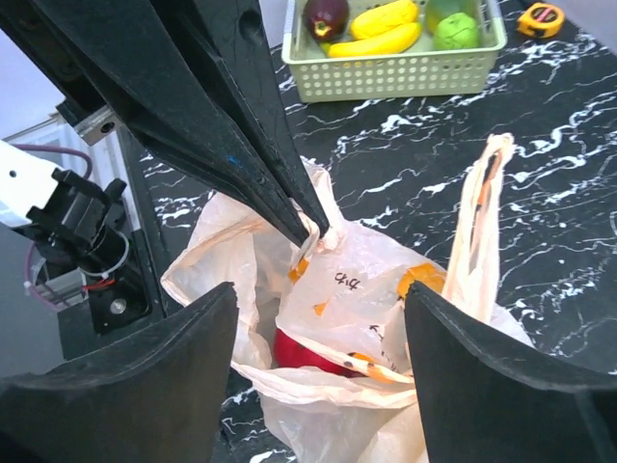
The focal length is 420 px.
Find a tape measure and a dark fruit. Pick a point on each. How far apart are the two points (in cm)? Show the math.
Tape measure: at (542, 18), depth ≈ 64.1 cm
Dark fruit: at (320, 26), depth ≈ 63.9 cm
Difference across the image ≈ 34.4 cm
Depth difference = 64.1 - 63.9 = 0.2 cm
Straight-line distance = √(difference across the image² + depth difference²) = √(34.4² + 0.2²) = 34.4 cm
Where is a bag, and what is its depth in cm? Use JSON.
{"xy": [323, 289], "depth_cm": 33.4}
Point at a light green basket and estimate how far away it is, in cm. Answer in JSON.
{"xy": [416, 72], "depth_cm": 57.5}
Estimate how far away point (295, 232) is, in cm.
15.7
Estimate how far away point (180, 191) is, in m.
0.588
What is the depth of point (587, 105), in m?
0.576
